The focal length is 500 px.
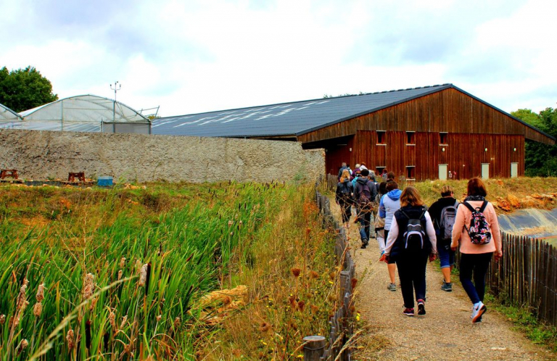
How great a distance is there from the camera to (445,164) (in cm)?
3272

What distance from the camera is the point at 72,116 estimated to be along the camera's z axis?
21.7 metres

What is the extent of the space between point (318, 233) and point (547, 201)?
53.1ft

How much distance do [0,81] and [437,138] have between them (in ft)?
147

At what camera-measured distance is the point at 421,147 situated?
3164 centimetres

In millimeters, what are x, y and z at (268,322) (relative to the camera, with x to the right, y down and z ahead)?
(-89, 1302, 4566)

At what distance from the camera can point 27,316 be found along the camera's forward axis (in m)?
3.75

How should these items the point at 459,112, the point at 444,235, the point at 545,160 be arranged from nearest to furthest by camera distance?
1. the point at 444,235
2. the point at 459,112
3. the point at 545,160

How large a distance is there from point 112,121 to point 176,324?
62.6 ft

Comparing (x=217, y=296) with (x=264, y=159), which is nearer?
(x=217, y=296)

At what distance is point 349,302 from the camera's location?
4391 millimetres

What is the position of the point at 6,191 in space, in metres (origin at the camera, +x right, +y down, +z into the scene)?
(-5.51, 0.21, 10.14)

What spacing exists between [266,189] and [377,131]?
680 inches

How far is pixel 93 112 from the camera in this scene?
71.7 feet

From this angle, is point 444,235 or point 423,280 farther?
point 444,235

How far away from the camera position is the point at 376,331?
18.3 feet

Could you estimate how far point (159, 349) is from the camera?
4043mm

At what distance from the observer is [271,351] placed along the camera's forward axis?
4.48 metres

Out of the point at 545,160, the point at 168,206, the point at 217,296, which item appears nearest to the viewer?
the point at 217,296

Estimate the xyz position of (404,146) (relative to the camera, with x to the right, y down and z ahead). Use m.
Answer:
(7.76, -2.13, 30.83)

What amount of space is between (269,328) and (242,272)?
2908mm

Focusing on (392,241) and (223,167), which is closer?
(392,241)

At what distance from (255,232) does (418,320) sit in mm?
3619
